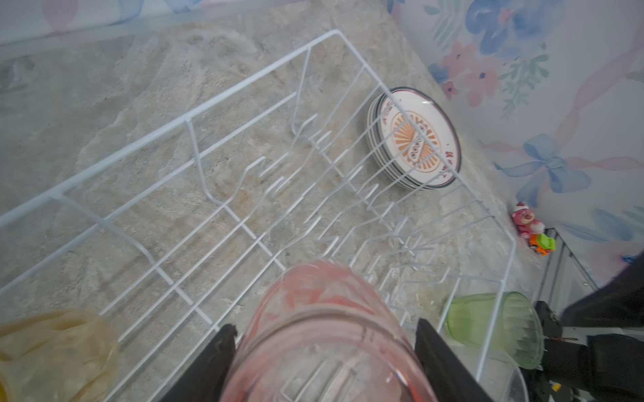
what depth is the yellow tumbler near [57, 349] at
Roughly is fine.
5in
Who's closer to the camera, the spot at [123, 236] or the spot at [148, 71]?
the spot at [123, 236]
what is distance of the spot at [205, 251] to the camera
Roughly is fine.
10in
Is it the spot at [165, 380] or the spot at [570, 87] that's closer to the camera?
the spot at [165, 380]
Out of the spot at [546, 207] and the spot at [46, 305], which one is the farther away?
the spot at [546, 207]
